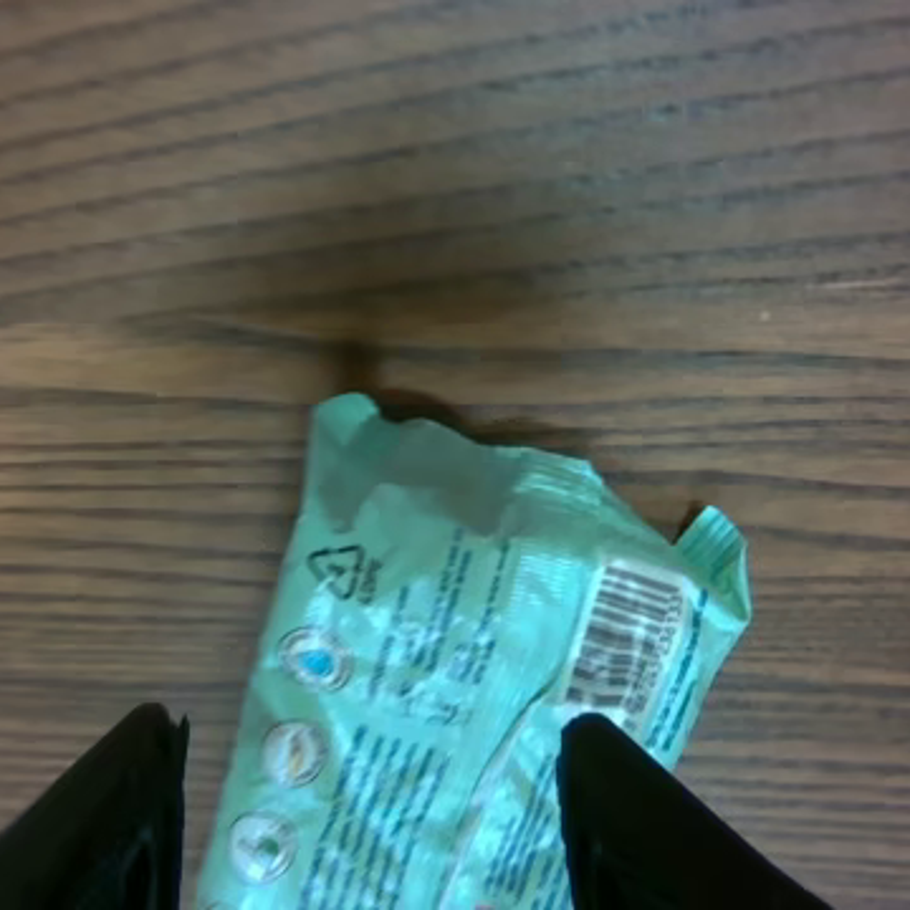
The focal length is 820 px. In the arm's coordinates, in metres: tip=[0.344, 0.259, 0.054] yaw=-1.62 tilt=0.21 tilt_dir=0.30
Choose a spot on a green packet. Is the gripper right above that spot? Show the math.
Green packet: pixel (491, 610)
Where the gripper would land: (407, 631)
Offset right in the image ≈ 0.013 m
Offset up in the image ≈ 0.004 m
Image right, in the arm's axes = (cos(yaw), sin(yaw)) = (cos(-1.62), sin(-1.62)) = (-0.049, -0.999)
Image up, in the arm's axes = (-sin(yaw), cos(yaw)) = (0.999, -0.049)
Move = offset right × image right + offset up × image up = 0.013 × (-0.049, -0.999) + 0.004 × (0.999, -0.049) = (0.003, -0.013) m
Target = tip + move = (0.344, 0.259) + (0.003, -0.013) = (0.347, 0.246) m
Distance to move = √(0.003² + (-0.013)²) = 0.013 m
Lined up (within 0.02 m)? 0.013 < 0.02, so yes
